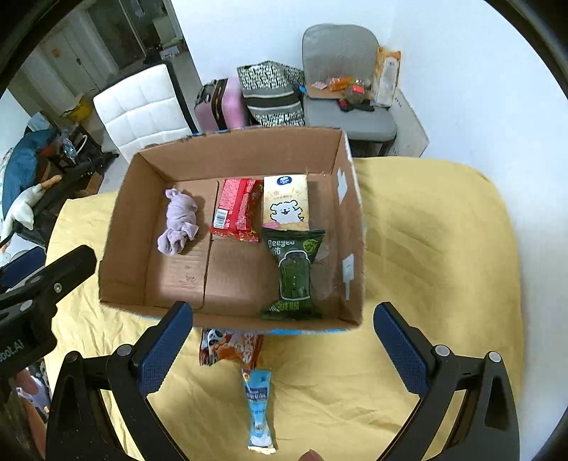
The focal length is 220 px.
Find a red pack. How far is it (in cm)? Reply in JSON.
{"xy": [237, 205], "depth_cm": 32.8}
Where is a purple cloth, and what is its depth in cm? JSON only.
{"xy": [182, 226], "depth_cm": 31.3}
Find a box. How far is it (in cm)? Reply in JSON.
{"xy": [227, 279], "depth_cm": 32.5}
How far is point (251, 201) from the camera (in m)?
0.33
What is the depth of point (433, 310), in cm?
27.0
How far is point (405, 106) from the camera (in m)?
0.68
